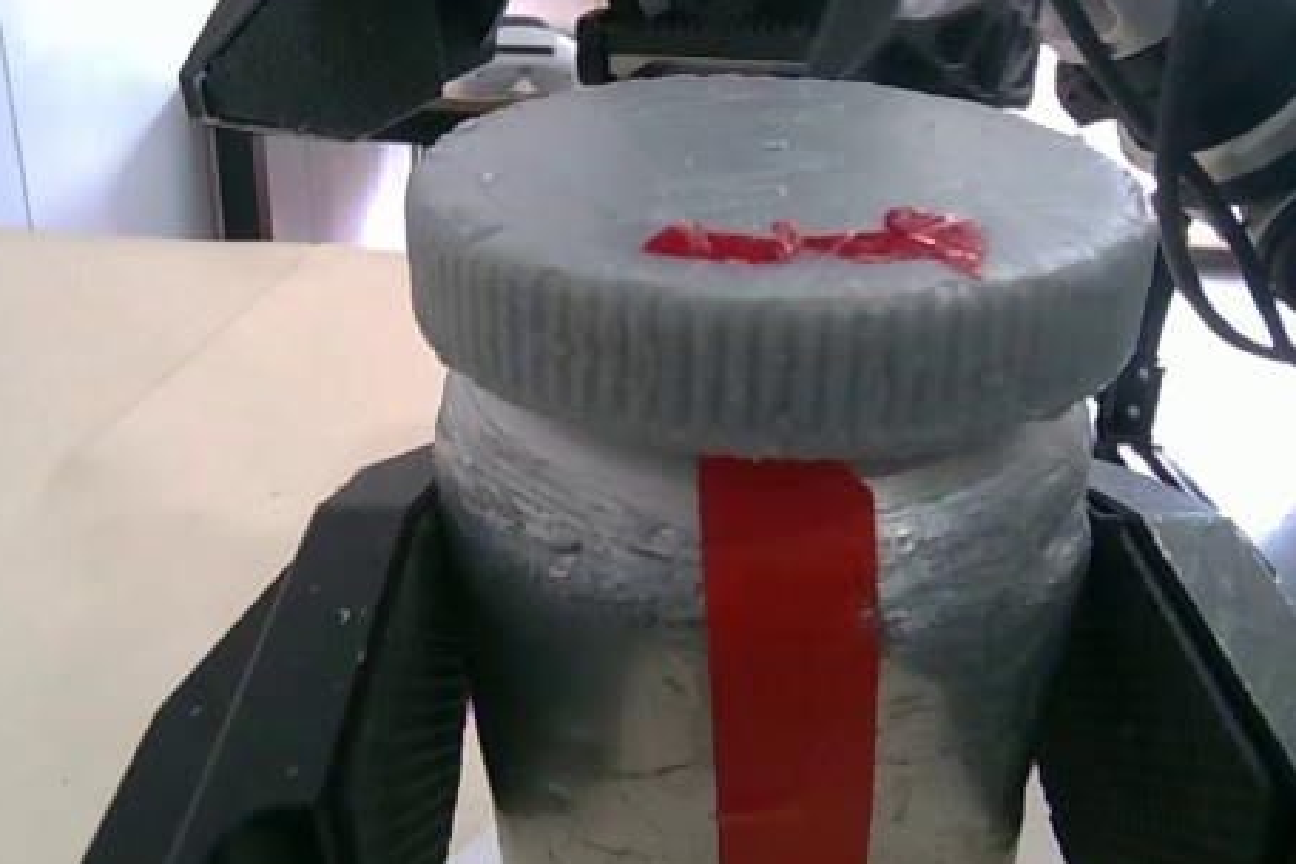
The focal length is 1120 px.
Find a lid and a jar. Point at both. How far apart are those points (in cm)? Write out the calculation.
Lid: pixel (774, 291), depth ≈ 5.8 cm
Jar: pixel (774, 859), depth ≈ 7.3 cm
Difference across the image ≈ 3.6 cm
Depth difference = 7.3 - 5.8 = 1.5 cm
Straight-line distance = √(difference across the image² + depth difference²) = √(3.6² + 1.5²) = 3.9 cm
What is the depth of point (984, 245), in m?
0.06
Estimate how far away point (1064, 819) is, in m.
0.08
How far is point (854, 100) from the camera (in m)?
0.09
